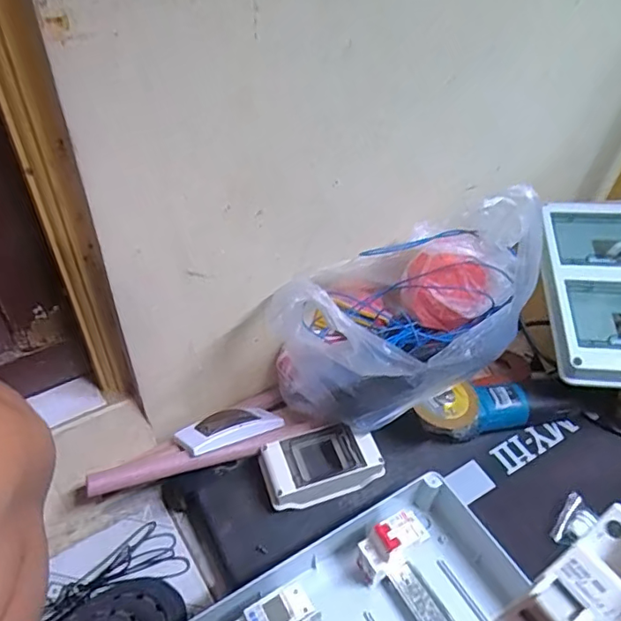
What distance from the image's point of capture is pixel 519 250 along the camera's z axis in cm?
68.7

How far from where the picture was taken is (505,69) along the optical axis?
0.677 m

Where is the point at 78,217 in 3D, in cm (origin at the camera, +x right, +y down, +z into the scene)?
(-20.9, -8.4, 48.1)

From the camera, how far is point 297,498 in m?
0.672

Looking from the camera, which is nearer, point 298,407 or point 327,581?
point 327,581

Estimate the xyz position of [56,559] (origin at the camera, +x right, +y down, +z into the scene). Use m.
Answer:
(-0.337, 0.330, 0.705)

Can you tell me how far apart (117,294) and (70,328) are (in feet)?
0.329

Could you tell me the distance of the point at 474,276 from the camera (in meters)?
0.715

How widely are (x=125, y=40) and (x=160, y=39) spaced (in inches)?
1.14

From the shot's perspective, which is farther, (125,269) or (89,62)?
(125,269)

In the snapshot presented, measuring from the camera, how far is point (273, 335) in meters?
0.736

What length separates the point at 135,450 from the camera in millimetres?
710

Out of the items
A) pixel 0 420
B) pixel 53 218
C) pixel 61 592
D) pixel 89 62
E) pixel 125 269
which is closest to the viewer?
pixel 0 420

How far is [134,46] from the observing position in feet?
1.381

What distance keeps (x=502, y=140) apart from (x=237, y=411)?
1.795 feet

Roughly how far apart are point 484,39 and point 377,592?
2.155ft

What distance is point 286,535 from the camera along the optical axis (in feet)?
2.218

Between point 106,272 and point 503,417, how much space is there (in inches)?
21.97

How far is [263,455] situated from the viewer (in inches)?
27.42

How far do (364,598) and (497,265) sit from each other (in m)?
0.450

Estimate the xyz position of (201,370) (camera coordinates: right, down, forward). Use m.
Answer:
(-0.143, 0.078, 0.701)

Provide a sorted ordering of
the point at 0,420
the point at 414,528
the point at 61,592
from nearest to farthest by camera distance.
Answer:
the point at 0,420
the point at 414,528
the point at 61,592

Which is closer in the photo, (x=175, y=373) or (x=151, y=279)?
(x=151, y=279)
